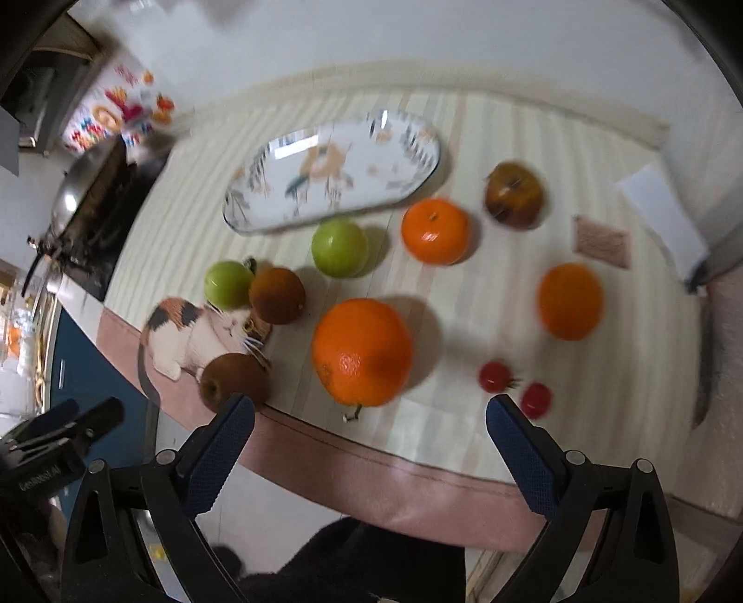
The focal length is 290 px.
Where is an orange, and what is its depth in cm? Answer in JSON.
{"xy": [362, 344], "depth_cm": 19.3}
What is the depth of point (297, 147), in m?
0.34
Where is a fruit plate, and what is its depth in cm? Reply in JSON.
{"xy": [318, 172], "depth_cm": 32.3}
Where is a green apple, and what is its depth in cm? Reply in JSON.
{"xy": [339, 241], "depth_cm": 23.3}
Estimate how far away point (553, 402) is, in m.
0.20
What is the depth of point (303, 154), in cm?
33.7
